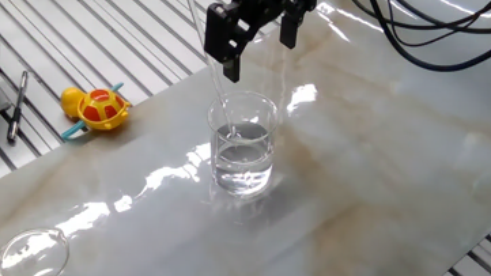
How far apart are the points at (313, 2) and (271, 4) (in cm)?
7.2
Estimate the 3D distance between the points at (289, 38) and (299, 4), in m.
0.04
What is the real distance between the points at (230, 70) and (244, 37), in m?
0.05
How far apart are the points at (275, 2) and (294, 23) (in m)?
0.06
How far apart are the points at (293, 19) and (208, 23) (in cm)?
12.2
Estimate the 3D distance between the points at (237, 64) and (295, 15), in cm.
9.0
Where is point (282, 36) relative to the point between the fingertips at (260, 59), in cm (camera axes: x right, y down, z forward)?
2.7, -3.1, 1.5
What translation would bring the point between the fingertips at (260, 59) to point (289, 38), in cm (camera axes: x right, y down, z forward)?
3.4, -2.6, 0.8
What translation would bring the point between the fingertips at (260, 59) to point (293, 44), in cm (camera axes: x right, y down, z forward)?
3.9, -1.9, 0.7
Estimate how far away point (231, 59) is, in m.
0.69
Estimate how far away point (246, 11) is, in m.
0.65
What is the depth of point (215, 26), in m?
0.65
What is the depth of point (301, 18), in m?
0.73
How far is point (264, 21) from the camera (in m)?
0.69
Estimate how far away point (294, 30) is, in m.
0.74
